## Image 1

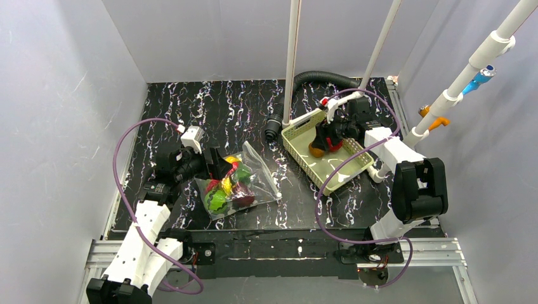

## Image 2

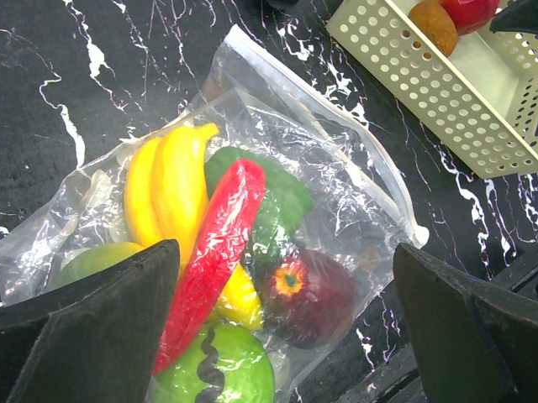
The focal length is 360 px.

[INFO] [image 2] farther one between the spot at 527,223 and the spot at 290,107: The spot at 527,223
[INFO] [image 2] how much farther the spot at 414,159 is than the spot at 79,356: 0.322 m
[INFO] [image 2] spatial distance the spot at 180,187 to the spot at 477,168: 0.361 m
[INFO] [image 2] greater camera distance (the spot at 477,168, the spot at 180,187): The spot at 477,168
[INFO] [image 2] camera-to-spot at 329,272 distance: 0.258 m
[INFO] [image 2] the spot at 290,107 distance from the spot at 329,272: 0.124 m
